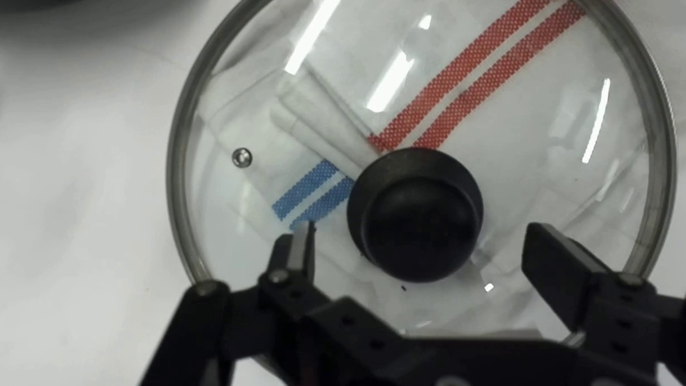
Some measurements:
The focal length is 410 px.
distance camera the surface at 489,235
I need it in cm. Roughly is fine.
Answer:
20 centimetres.
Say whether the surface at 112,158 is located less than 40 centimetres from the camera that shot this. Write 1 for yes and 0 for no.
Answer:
1
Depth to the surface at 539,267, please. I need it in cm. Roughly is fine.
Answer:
15 centimetres.
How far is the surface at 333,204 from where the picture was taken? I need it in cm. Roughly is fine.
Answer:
22 centimetres.
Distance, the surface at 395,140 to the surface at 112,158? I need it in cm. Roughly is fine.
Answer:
16 centimetres.
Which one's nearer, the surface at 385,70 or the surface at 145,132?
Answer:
The surface at 385,70.
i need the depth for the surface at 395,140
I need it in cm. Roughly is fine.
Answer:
19 centimetres.
